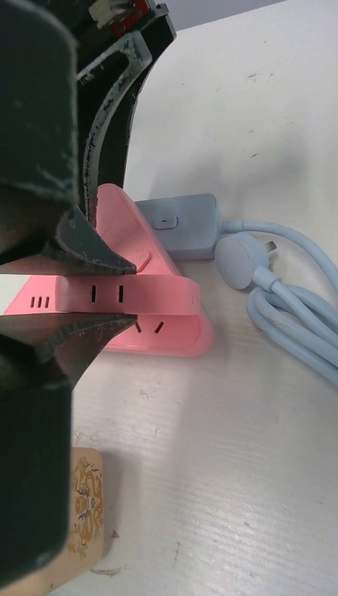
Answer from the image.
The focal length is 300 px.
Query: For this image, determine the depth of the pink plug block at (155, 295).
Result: Approx. 12.9 centimetres
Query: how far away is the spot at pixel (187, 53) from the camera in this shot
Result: Approx. 40.7 centimetres
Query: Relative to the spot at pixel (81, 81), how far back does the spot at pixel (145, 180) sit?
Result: Approx. 15.6 centimetres
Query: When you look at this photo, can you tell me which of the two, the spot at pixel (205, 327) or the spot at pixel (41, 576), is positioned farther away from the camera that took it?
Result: The spot at pixel (205, 327)
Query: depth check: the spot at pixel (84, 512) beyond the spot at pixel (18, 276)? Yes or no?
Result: No
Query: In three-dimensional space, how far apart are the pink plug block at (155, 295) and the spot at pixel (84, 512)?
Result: Approx. 12.2 centimetres
